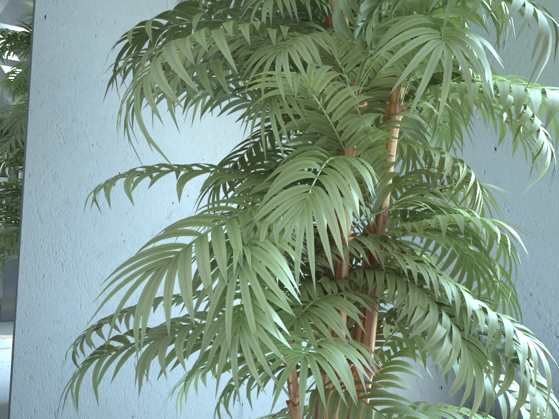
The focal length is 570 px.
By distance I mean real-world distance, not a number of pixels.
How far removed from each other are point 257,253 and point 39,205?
4.13 ft

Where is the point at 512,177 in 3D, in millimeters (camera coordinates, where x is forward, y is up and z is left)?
(1938, 110, -795)

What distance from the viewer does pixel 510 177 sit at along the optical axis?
1.94m

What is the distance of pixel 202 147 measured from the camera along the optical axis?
2.09 m

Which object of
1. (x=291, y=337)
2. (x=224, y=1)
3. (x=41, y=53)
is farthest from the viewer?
(x=41, y=53)

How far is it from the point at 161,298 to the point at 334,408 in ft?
1.18

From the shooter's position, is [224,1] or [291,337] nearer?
[291,337]

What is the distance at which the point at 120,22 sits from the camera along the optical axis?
191cm

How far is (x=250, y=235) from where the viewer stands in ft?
2.62

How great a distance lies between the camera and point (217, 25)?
1064 millimetres

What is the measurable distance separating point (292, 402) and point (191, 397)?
1109 mm

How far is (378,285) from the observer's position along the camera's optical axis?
97 centimetres

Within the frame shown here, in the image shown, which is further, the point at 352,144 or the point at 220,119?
the point at 220,119

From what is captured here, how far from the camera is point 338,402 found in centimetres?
94

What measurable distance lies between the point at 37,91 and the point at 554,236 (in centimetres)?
176

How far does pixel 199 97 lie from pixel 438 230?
556 mm

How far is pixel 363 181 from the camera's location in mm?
1052

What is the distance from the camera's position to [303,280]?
1133 millimetres

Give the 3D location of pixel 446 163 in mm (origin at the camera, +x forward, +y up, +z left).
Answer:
(1121, 91, -328)

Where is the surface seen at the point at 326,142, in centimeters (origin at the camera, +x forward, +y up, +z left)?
(102, 12, -8)

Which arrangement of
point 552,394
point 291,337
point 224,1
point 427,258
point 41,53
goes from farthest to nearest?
point 41,53 > point 427,258 > point 224,1 > point 552,394 > point 291,337

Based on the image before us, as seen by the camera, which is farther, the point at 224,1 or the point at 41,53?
the point at 41,53

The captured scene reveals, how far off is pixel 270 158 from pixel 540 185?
1130mm
